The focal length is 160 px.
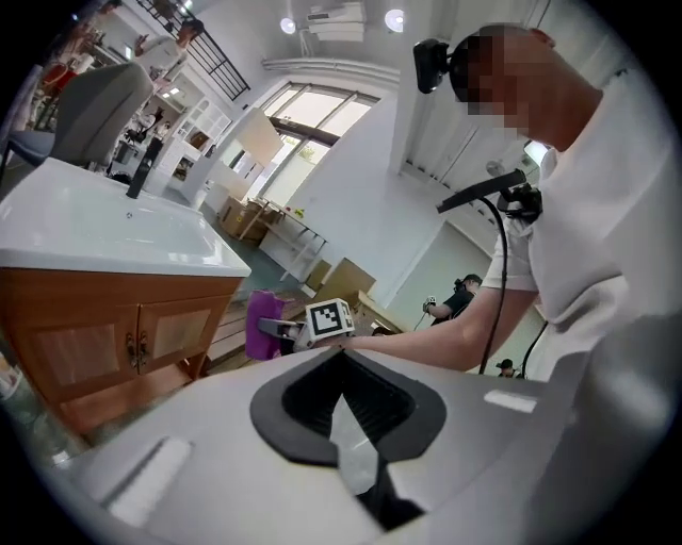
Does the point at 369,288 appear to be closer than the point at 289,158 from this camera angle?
Yes

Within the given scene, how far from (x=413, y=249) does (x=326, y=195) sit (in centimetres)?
181.3

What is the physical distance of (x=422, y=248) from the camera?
8.192 ft

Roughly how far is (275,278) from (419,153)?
9.445ft

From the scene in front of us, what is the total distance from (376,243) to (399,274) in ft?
2.072

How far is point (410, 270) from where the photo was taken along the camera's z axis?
2528 mm

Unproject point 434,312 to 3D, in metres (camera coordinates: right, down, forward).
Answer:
(0.833, 0.381, 1.290)

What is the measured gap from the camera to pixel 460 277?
2504 mm

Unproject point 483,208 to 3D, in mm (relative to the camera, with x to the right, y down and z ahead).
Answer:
(2419, -1048, 2101)

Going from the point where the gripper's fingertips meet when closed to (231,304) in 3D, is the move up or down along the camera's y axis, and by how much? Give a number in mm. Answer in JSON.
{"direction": "down", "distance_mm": 233}

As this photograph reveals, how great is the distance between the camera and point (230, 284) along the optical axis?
1.489ft

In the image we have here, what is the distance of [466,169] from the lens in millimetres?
1723

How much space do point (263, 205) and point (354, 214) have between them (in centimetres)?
150.3

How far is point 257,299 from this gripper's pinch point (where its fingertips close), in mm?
300

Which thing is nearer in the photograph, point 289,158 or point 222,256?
point 222,256

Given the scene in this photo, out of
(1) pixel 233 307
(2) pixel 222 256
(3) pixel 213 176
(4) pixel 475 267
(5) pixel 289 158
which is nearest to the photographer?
(2) pixel 222 256

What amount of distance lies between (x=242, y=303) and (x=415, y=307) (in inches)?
100.57

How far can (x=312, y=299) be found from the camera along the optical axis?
2.584 m

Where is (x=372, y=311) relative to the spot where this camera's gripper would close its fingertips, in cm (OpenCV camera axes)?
(35.2, 41.8, 165.3)

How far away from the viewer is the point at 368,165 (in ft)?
8.733

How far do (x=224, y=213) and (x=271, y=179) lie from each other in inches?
65.59

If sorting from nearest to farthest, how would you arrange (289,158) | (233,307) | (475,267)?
1. (233,307)
2. (475,267)
3. (289,158)

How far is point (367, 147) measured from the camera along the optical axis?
8.765 ft

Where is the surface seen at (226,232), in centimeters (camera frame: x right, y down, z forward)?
(-176.8, -57.7, 216.2)

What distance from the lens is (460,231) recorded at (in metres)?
2.473

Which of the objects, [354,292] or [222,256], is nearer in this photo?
[222,256]

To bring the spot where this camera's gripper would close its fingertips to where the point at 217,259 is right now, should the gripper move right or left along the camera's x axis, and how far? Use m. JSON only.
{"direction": "left", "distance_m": 0.366}
